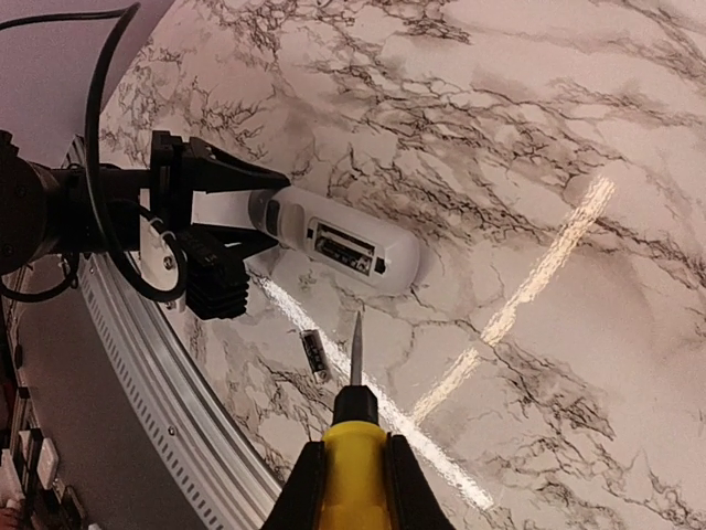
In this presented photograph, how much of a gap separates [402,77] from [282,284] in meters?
0.198

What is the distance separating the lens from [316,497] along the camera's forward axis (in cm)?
6.6

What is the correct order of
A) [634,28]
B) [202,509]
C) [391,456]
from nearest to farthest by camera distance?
[391,456]
[634,28]
[202,509]

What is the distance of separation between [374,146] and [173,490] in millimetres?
412

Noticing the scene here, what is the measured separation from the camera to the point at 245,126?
1.188 ft

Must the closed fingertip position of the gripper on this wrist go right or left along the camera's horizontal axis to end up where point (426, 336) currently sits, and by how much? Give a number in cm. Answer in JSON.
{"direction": "right", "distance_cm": 5.3}

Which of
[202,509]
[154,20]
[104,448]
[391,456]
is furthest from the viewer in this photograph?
[154,20]

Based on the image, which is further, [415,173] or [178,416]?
[178,416]

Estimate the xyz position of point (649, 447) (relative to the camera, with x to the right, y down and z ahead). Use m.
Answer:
(0.195, 0.119, 0.168)

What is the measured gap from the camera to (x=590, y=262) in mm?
207

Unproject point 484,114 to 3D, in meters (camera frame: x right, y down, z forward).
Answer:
(0.103, -0.108, 0.252)

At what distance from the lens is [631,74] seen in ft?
0.658

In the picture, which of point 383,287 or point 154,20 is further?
point 154,20

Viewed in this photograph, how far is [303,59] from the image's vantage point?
1.117 ft

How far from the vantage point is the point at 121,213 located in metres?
0.206

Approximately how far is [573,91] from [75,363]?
69.8 centimetres

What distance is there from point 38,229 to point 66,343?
0.509 metres

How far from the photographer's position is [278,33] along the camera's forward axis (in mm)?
366

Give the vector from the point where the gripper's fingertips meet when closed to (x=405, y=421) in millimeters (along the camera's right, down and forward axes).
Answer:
(41, 60, 154)

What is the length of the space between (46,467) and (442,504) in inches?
28.84

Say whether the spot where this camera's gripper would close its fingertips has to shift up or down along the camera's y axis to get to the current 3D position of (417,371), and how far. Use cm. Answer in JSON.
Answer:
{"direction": "down", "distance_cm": 2.3}

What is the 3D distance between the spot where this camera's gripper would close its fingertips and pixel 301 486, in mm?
28

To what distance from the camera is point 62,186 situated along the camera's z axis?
187 millimetres

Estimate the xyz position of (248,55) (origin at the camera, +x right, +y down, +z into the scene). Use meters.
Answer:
(-0.109, -0.235, 0.381)

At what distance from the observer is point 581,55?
0.720 feet

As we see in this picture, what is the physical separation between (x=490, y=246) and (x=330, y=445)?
190 mm

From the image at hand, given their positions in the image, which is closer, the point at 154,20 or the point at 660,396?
the point at 660,396
